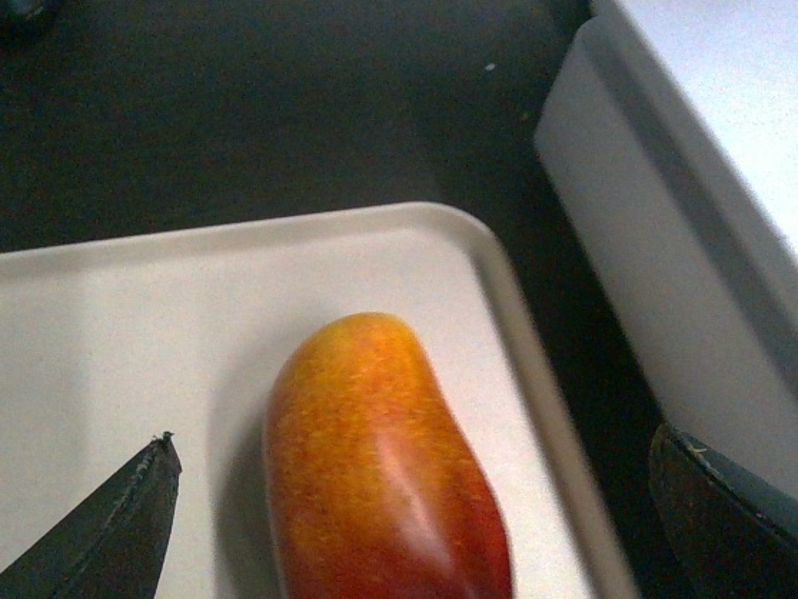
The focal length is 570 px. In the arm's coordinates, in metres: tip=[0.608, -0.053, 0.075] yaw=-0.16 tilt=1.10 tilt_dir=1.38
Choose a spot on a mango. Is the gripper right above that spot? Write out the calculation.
Mango: at (382, 505)
Going straight down, the gripper lands at: (395, 514)
Offset right in the image ≈ -0.003 m
Offset up in the image ≈ 0.001 m
Image right, in the arm's axes = (cos(yaw), sin(yaw)) = (cos(-0.16), sin(-0.16)) = (0.987, -0.159)
Image up, in the arm's axes = (-sin(yaw), cos(yaw)) = (0.159, 0.987)
Move = offset right * image right + offset up * image up = -0.003 * (0.987, -0.159) + 0.001 * (0.159, 0.987) = (-0.003, 0.001) m
Target = tip + move = (0.608, -0.053) + (-0.003, 0.001) = (0.605, -0.052) m
Distance to move = sqrt((-0.003)^2 + 0.001^2) = 0.003 m
Lined up (within 0.02 m)? 0.003 < 0.02, so yes
